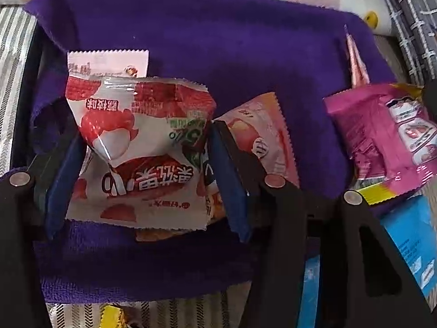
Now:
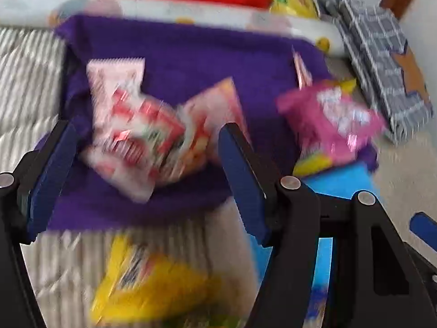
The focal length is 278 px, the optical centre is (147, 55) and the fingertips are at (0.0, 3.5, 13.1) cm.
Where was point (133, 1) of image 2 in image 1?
out of view
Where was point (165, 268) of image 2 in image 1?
out of view
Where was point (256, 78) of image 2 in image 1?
[296, 70]
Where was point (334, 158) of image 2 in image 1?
[397, 188]
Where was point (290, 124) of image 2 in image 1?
[345, 139]
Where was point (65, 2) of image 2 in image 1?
out of view
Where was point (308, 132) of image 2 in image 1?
[372, 155]
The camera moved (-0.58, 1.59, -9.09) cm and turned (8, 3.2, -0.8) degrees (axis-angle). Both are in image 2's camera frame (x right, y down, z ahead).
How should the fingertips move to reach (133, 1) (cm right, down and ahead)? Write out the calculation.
Same point in image 1: out of view, so can't triangulate
Estimated depth ≈ 32.1 cm
Right of the camera ≈ -1.6 cm
Down from the camera ≈ -6.4 cm
From the fingertips = (right, down, depth) - fingertips = (-1.6, -6.4, 32.1) - (0.0, 3.5, 13.1) = (-1.6, -9.9, 19.0) cm
Between the fingers? no
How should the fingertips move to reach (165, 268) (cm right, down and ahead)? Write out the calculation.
Same point in image 1: out of view, so can't triangulate
Estimated depth ≈ 12.7 cm
Right of the camera ≈ 1.0 cm
Down from the camera ≈ 12.4 cm
From the fingertips = (right, down, depth) - fingertips = (1.0, 12.4, 12.7) - (0.0, 3.5, 13.1) = (1.0, 8.9, -0.4) cm
Between the fingers? no
